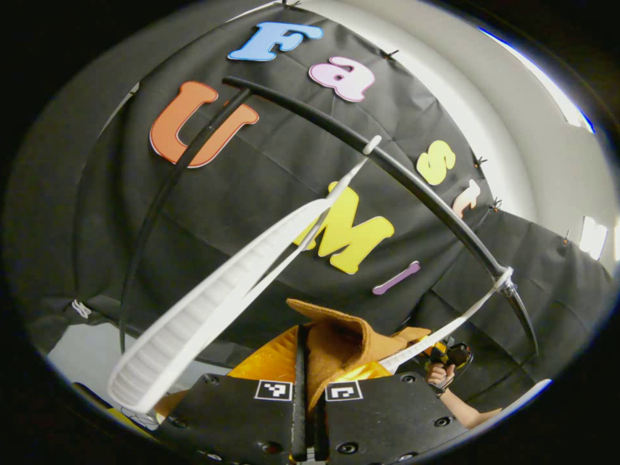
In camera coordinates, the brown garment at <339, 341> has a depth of 98 mm.
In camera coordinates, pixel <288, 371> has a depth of 74 mm.
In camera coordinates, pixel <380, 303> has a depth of 897 mm.
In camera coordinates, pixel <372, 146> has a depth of 161 mm.
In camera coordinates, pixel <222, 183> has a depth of 544 mm.
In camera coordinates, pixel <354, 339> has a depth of 100 mm.
